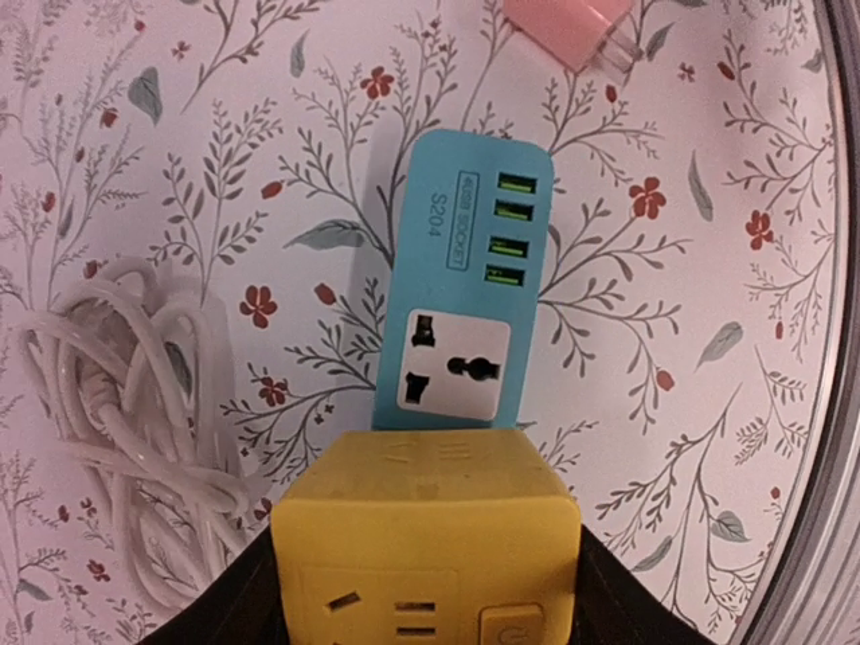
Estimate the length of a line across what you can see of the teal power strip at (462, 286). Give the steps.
Physical size ≈ 4.7 cm
Endpoints: (393, 276), (537, 298)
Size in pixels = √((537 - 393)² + (298 - 276)²) = 146 px
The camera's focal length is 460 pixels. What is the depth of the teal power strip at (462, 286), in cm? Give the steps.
Depth = focal length × physical size / size in pixels = 460 × 4.7 / 146 = 14.8 cm
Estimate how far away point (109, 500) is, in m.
0.188
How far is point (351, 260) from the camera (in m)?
0.178
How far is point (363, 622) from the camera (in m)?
0.076
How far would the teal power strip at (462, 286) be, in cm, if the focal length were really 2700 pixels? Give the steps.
Depth = focal length × physical size / size in pixels = 2700 × 4.7 / 146 = 86.9 cm
